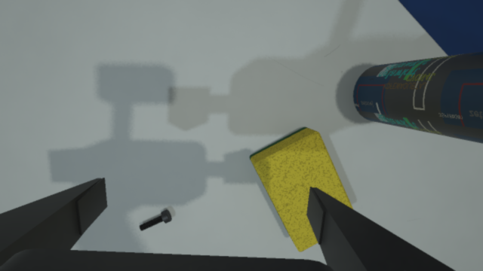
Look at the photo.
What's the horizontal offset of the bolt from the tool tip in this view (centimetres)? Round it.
5 centimeters left

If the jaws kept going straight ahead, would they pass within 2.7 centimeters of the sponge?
nope

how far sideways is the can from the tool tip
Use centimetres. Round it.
13 centimeters right

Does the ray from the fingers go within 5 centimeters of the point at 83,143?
nope

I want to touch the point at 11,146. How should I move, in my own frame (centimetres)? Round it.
17 centimeters left, 0 centimeters up, 8 centimeters forward

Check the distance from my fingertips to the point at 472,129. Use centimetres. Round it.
approx. 15 centimeters

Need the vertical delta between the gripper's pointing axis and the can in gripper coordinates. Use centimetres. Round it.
5 centimeters up

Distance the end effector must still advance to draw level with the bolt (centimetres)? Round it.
approx. 8 centimeters

